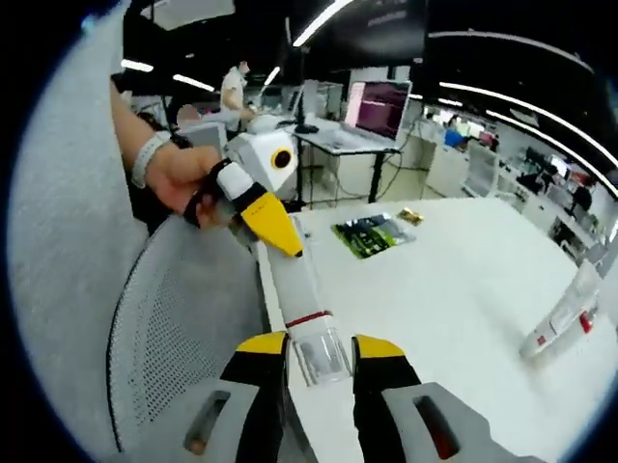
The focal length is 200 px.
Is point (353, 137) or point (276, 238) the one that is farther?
point (353, 137)

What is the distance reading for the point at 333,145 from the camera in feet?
1.832

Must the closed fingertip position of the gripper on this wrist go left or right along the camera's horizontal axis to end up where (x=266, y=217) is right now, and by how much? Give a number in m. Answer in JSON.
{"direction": "left", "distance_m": 0.047}

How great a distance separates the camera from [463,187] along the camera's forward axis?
1.656 metres

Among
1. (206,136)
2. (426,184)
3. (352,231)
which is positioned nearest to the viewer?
(352,231)

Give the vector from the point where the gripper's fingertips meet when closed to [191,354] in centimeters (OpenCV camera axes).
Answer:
(-13.9, 5.5, 2.0)

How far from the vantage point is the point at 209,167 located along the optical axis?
0.553 ft

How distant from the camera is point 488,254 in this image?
38.7 centimetres

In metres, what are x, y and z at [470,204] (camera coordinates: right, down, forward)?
(0.566, -0.141, 0.620)

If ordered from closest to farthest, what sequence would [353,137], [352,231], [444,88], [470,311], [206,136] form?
[470,311]
[352,231]
[353,137]
[206,136]
[444,88]

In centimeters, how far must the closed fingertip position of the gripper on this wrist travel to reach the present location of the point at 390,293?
19.5

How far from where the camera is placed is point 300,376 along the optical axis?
194 millimetres

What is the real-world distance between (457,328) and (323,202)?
1.827 metres

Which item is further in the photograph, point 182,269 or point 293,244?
point 182,269

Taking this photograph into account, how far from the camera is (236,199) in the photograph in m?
0.139

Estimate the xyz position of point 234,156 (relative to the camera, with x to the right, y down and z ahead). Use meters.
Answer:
(-0.089, -0.087, 0.181)

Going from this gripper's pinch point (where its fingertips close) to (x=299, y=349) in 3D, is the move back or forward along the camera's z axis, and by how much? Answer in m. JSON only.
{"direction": "back", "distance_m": 0.027}

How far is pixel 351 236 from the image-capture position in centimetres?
40.0

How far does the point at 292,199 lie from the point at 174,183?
66.15 inches

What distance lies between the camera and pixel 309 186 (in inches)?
86.27

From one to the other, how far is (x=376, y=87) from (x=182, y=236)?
2.492 ft

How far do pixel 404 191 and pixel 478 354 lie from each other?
2506mm

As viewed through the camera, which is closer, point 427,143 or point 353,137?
point 353,137

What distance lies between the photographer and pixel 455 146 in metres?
2.114

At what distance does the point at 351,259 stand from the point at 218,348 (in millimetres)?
253

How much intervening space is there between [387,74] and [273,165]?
2.349ft

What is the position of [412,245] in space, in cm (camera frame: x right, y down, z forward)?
(18.9, 0.8, 39.6)
